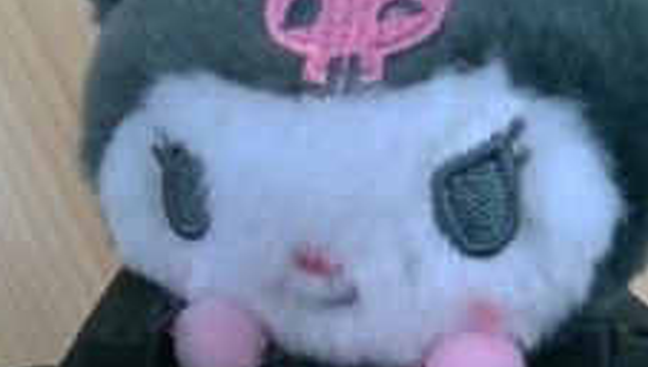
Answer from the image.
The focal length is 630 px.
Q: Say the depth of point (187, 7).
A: 7 centimetres
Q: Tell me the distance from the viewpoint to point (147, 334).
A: 7 centimetres
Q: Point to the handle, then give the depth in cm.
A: I'd need a view that shows the handle, and this one doesn't.
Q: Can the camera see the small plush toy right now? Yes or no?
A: yes
